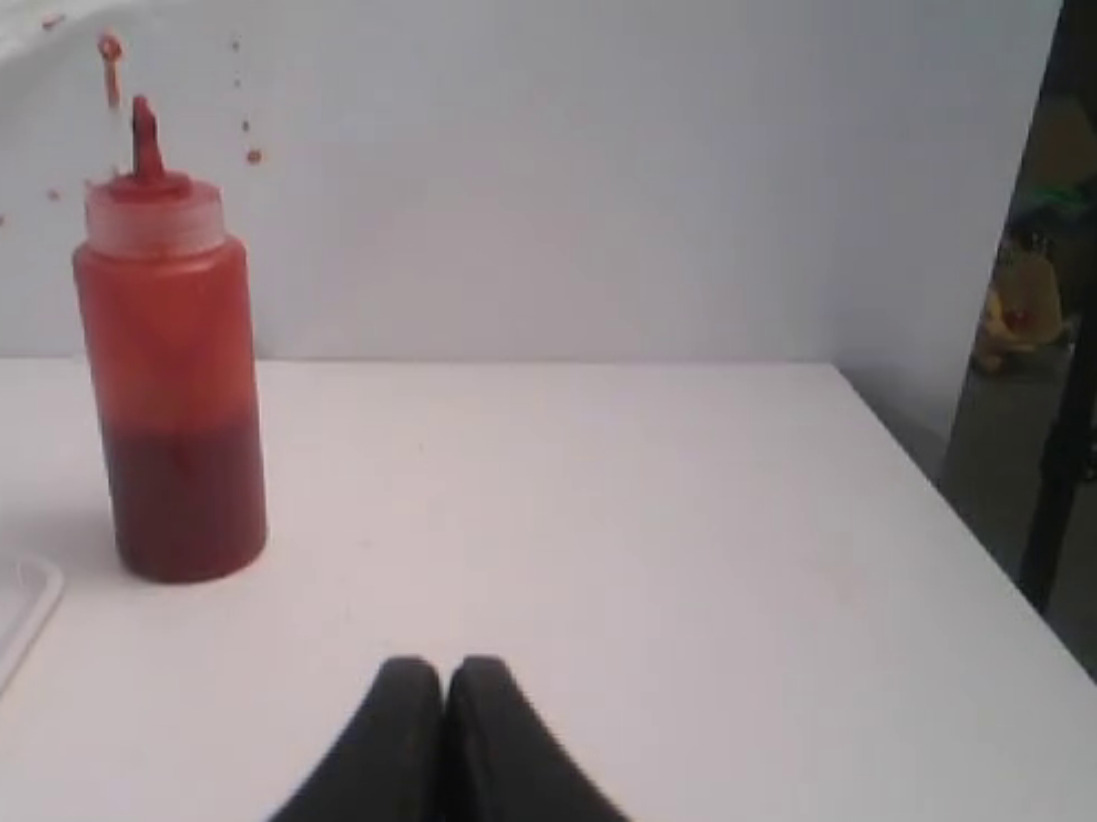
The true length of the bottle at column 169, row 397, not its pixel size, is 20.8 cm.
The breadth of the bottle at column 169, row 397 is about 6.9 cm.
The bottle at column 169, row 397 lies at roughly 46.2 cm from the camera.
